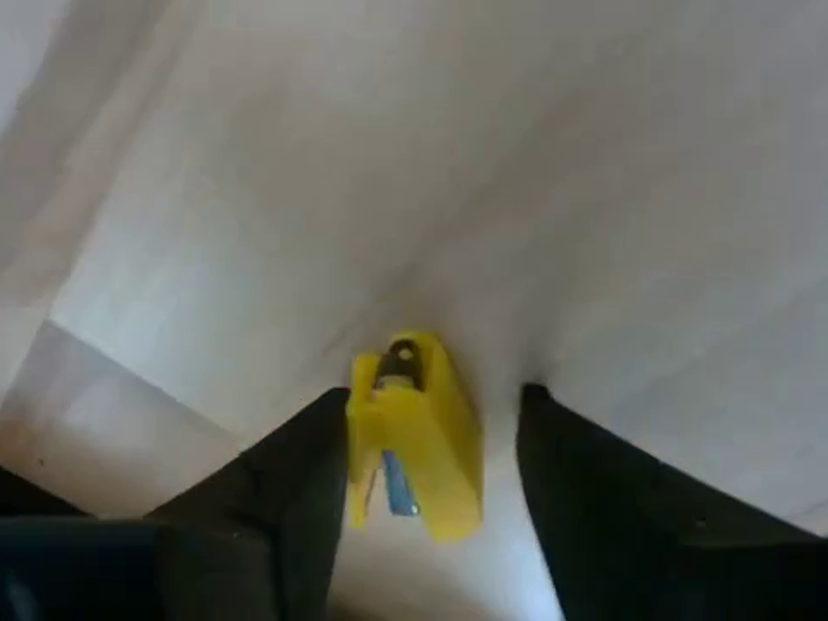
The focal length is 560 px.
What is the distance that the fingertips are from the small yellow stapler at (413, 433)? 19 mm.
